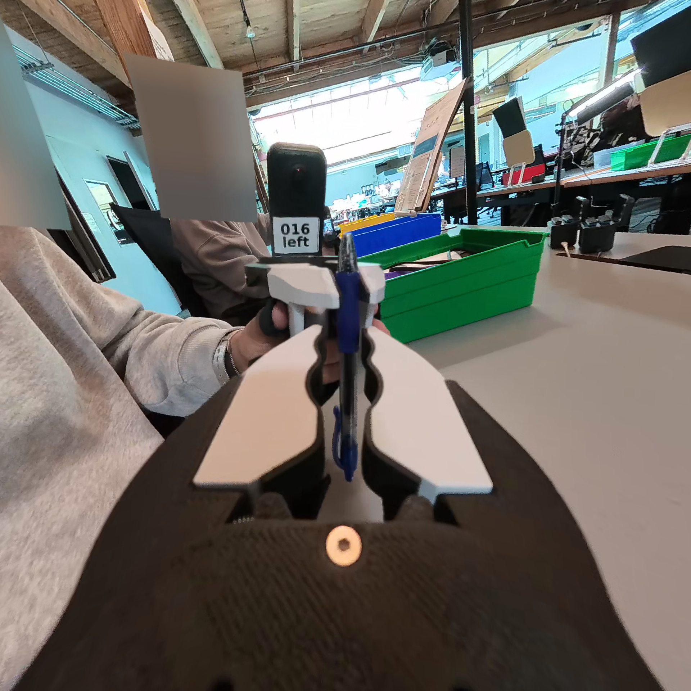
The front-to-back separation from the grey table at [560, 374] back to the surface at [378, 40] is 414.8 cm.
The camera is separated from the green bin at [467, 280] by 38.8 cm.
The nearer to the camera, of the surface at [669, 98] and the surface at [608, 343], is the surface at [608, 343].
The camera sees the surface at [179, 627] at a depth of 4.1 cm.
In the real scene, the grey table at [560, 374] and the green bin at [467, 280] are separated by 16.1 cm, point to point.
